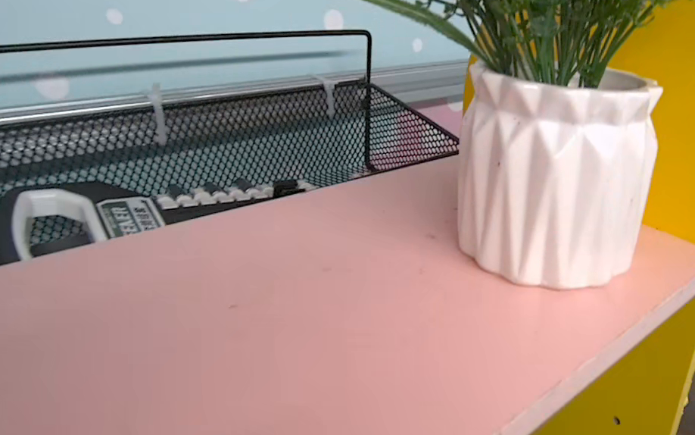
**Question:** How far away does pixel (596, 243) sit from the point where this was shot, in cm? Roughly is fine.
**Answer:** Estimated at 20 centimetres.

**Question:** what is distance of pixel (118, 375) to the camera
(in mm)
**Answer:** It's roughly 182 millimetres from the lens.

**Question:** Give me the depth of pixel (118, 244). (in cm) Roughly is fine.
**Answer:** It's about 27 centimetres away.

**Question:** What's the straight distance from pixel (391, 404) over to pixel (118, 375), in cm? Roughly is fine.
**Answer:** Straight line: 9 centimetres.

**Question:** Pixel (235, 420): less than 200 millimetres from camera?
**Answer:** yes

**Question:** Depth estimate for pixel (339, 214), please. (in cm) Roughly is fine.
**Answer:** About 29 centimetres.

